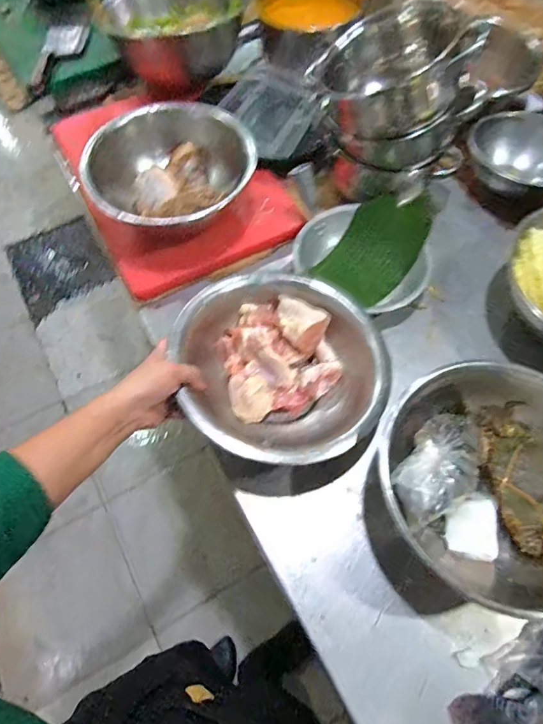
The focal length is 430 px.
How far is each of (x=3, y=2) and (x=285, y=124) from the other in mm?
754

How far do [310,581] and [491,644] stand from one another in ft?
0.669

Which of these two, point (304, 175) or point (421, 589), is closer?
point (421, 589)

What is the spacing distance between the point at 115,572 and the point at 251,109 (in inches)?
51.16

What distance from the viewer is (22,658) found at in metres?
1.184

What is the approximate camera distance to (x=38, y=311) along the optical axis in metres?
1.735

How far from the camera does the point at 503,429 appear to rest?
0.527 metres

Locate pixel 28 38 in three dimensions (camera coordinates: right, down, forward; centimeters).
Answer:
(-57.7, -77.0, 104.5)

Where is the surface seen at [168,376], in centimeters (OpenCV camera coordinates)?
(-11.1, 1.7, 46.9)

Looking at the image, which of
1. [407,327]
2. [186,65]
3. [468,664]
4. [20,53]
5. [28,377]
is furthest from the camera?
[28,377]

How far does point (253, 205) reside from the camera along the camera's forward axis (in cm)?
74.9

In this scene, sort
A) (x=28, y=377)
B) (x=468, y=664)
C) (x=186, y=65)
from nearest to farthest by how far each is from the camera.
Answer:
(x=468, y=664), (x=186, y=65), (x=28, y=377)

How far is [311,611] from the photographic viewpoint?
18.95 inches

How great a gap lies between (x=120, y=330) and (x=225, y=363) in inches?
45.80

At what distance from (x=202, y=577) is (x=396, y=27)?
1.353 metres

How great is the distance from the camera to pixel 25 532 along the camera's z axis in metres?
0.393

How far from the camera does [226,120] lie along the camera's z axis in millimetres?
612

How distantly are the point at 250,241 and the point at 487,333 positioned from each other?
15.19 inches

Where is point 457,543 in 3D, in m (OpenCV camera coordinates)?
(0.212, 0.207, 0.490)

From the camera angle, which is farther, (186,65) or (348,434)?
(186,65)

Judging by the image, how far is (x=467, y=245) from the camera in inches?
27.92

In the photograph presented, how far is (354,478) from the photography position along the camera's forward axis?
545mm
